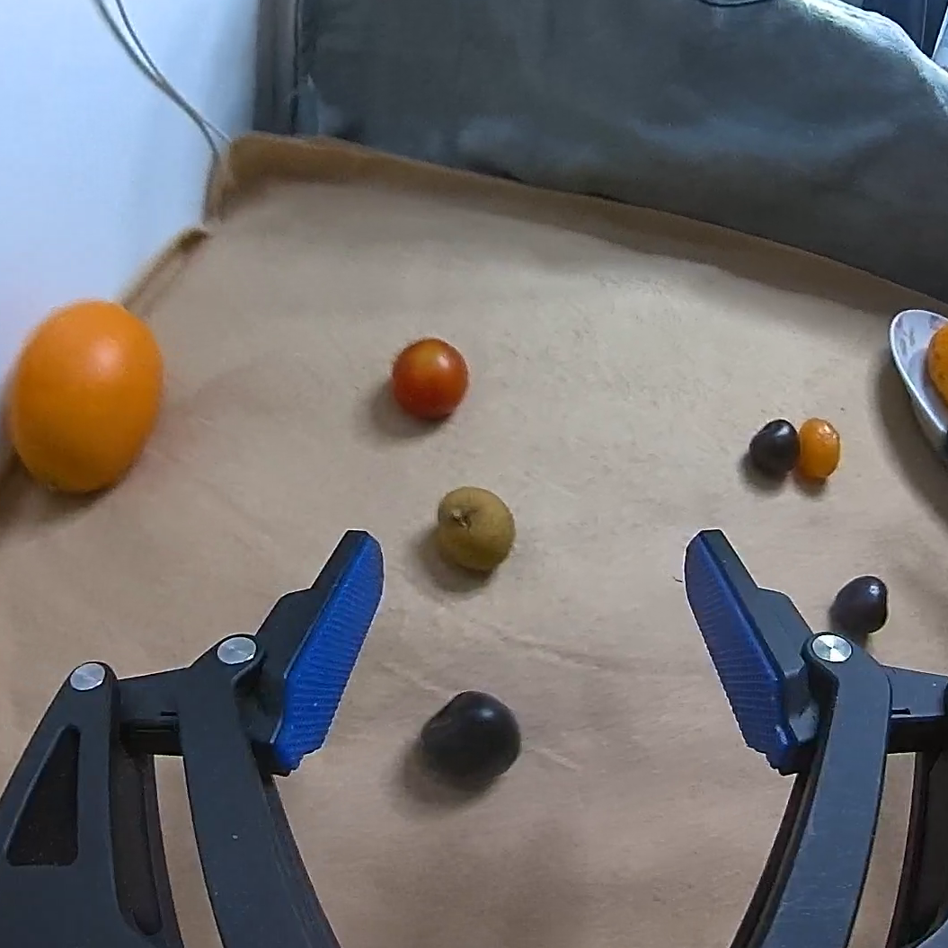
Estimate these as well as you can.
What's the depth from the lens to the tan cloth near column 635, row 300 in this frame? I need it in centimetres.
~30 centimetres
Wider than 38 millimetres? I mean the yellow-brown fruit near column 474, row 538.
Nope
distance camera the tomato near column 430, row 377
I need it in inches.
~8 inches
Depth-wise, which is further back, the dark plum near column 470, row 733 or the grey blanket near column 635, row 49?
The grey blanket
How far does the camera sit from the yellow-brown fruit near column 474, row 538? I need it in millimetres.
~167 millimetres
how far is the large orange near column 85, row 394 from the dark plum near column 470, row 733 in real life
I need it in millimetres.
~163 millimetres
